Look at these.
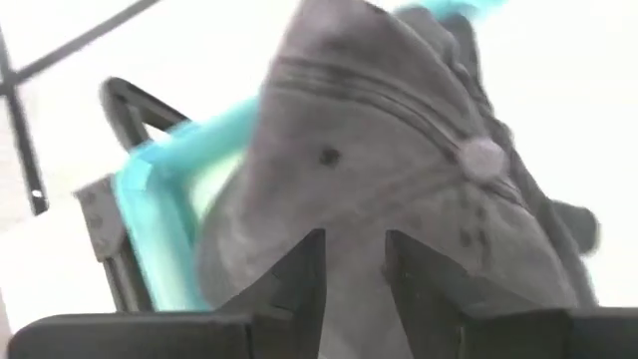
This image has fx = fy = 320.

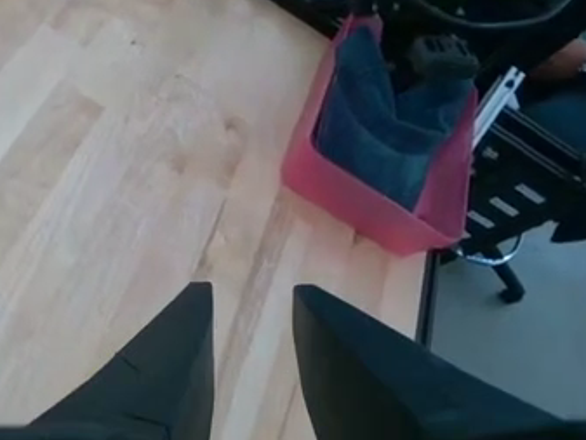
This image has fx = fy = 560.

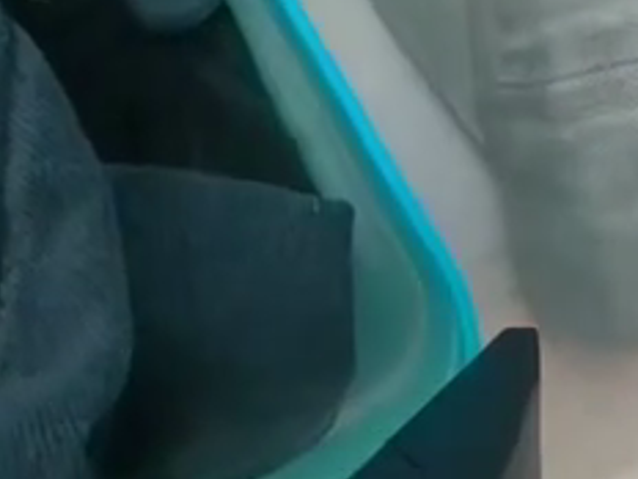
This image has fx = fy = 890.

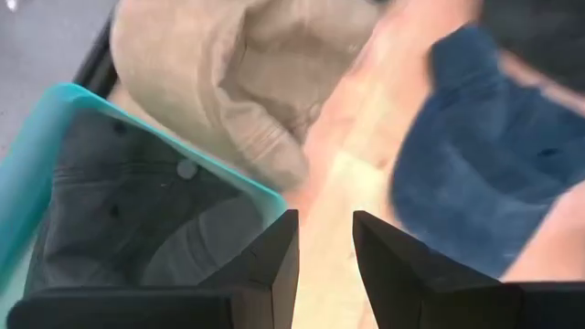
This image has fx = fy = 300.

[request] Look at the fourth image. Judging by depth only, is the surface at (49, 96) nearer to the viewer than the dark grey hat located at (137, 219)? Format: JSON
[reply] {"value": true}
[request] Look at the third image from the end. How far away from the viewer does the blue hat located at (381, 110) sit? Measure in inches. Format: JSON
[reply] {"value_in": 23.6}
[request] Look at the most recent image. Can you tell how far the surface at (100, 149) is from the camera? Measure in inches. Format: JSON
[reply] {"value_in": 8.3}
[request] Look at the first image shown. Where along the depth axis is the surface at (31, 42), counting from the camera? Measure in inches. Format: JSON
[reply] {"value_in": 57.1}
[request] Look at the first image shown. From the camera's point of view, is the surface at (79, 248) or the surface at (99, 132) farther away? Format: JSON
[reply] {"value": "surface at (99, 132)"}
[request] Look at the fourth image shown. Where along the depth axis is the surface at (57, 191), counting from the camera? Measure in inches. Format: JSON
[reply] {"value_in": 8.2}
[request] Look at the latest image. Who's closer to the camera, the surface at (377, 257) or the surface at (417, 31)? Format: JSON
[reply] {"value": "surface at (377, 257)"}
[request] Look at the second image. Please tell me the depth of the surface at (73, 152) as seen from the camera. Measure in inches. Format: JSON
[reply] {"value_in": 18.4}
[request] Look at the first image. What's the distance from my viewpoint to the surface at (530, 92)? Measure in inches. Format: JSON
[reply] {"value_in": 9.0}
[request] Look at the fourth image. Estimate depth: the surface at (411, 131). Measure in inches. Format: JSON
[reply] {"value_in": 11.0}
